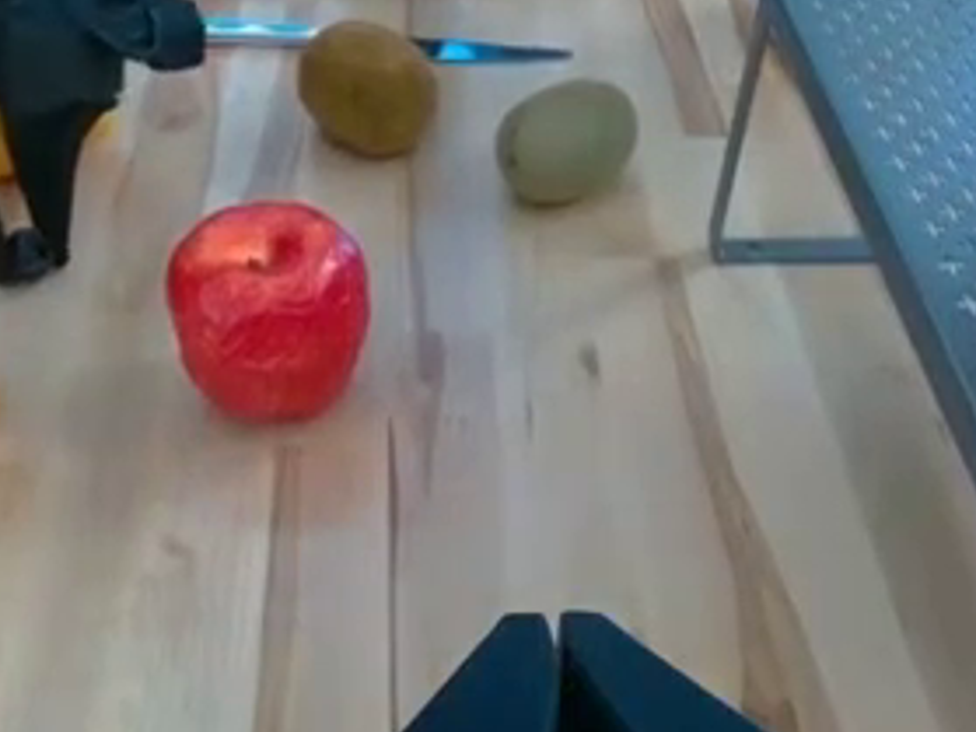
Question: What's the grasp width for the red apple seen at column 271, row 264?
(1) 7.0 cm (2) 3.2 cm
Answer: 1

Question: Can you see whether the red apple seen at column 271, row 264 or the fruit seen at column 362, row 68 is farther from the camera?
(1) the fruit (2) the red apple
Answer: 1

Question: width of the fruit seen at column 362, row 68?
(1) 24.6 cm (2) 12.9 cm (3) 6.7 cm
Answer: 3

